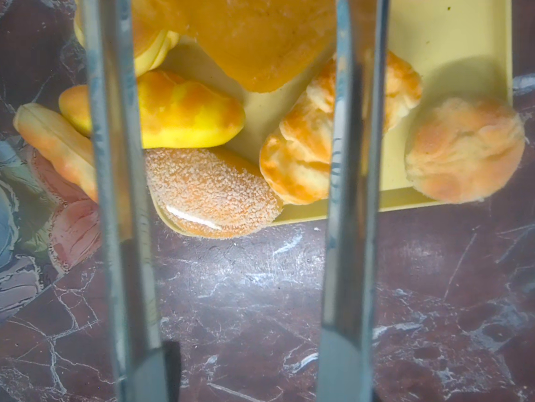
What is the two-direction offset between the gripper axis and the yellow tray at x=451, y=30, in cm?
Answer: Shift 13.2 cm to the right and 7.6 cm up.
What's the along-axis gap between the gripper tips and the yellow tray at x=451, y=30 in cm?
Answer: 16.2 cm along the approach axis.
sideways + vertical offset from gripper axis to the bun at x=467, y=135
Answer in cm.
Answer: The alignment correction needed for the bun at x=467, y=135 in the gripper's frame is 13.1 cm to the right and 2.5 cm up.
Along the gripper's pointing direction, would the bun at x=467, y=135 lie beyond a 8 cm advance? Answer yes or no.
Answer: yes
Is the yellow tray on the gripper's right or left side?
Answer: Pretty sure it's right.
